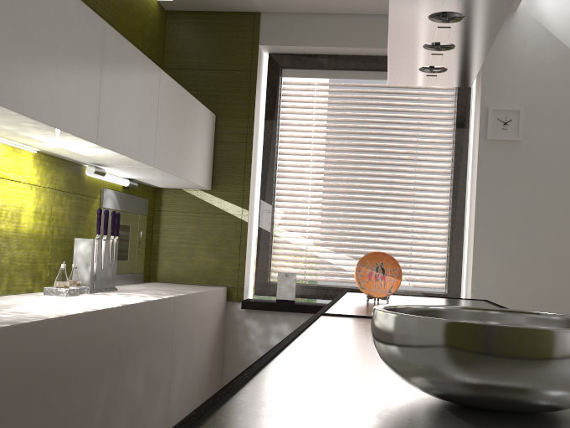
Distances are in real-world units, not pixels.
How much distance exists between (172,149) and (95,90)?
3.08ft

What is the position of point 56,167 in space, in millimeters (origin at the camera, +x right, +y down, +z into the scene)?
(-927, -186, 3030)

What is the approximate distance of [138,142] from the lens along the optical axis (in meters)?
3.00

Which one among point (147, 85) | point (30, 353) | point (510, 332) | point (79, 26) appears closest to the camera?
point (510, 332)

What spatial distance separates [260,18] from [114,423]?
2605 mm

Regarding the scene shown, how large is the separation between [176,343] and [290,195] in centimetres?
145

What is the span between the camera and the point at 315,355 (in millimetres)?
1216

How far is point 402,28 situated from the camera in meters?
2.23

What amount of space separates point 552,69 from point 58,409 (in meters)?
3.09

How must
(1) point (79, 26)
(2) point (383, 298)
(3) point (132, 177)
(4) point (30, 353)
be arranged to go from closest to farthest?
1. (4) point (30, 353)
2. (1) point (79, 26)
3. (2) point (383, 298)
4. (3) point (132, 177)

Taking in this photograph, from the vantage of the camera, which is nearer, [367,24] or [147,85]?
[147,85]

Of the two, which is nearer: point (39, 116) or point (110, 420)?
point (39, 116)

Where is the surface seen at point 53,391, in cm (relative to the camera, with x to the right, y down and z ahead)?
(-63, 48, 202)

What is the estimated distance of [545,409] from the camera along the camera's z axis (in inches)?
31.2

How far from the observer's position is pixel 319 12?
422 cm

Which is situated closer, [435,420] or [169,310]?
[435,420]

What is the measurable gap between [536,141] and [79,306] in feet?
8.62

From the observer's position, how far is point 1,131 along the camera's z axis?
7.84 feet

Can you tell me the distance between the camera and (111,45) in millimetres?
2670

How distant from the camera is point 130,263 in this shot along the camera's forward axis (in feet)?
12.8

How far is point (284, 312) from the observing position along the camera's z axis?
4.18 metres

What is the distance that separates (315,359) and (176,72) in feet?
11.2

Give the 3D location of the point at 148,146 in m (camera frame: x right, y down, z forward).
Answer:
(-0.57, -0.28, 3.12)
